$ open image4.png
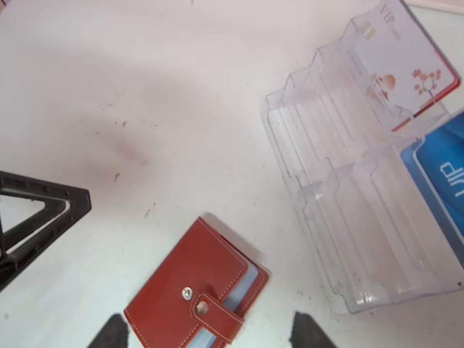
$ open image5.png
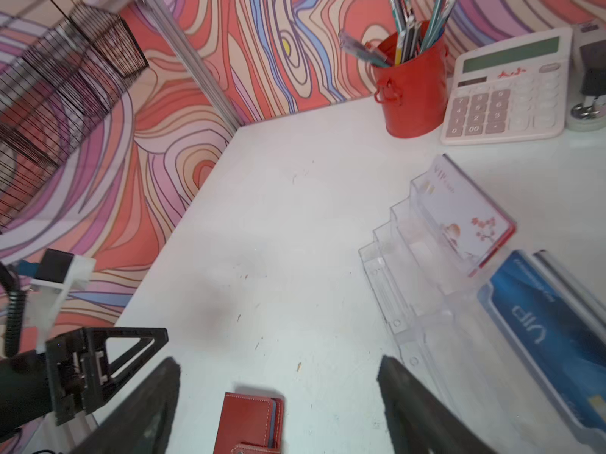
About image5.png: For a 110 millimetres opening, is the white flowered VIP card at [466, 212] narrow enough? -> Yes.
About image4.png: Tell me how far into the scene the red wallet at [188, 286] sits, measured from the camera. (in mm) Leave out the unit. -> 268
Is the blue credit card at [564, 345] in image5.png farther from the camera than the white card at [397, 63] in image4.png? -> No.
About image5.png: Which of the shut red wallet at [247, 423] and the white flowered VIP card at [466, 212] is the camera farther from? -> shut red wallet
